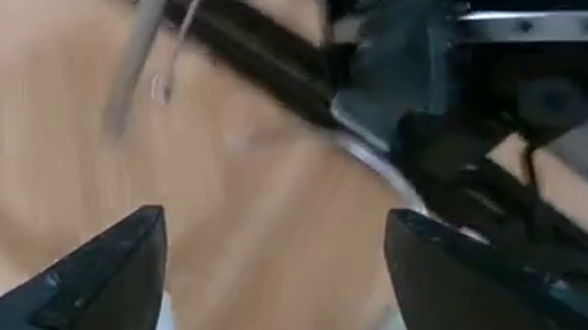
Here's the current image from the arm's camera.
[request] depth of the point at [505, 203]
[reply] Its depth is about 413 millimetres.
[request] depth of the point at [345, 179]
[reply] Its depth is about 369 millimetres.
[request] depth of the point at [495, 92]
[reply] Its depth is about 213 millimetres.
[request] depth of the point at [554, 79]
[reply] Its depth is about 203 millimetres.
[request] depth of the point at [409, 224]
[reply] Its depth is about 98 millimetres.
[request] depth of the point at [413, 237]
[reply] Its depth is about 95 millimetres.
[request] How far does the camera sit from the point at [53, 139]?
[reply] Somewhere near 266 millimetres.
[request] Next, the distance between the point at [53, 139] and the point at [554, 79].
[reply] Straight line: 233 millimetres.
